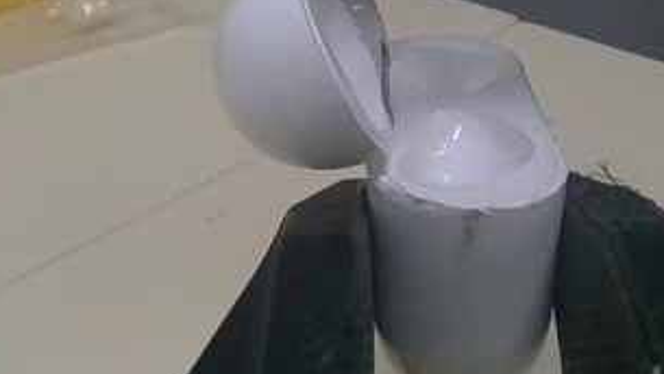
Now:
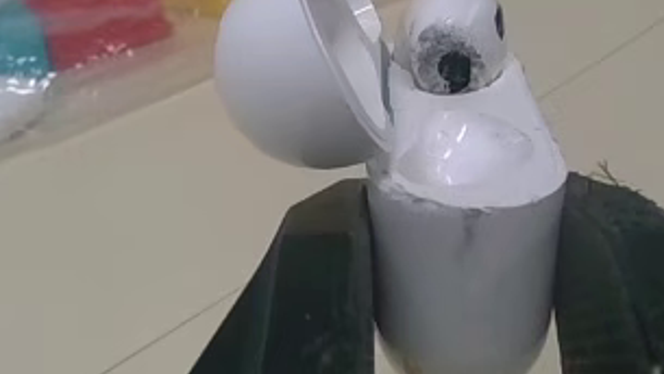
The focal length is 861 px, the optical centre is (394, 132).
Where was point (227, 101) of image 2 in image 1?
moved
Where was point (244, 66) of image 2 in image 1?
moved
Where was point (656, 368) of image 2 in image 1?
on the gripper
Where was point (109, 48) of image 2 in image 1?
out of view
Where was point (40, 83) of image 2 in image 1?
out of view
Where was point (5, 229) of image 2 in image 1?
out of view
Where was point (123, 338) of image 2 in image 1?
out of view
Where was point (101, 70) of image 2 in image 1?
out of view
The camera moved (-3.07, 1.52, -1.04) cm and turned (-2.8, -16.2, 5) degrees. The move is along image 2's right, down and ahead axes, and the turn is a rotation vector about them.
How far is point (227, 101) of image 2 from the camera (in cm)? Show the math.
In image 1: it moved, so can't triangulate
Estimated depth ≈ 8.3 cm
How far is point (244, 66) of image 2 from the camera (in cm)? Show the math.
In image 1: it moved, so can't triangulate
Estimated depth ≈ 8.0 cm
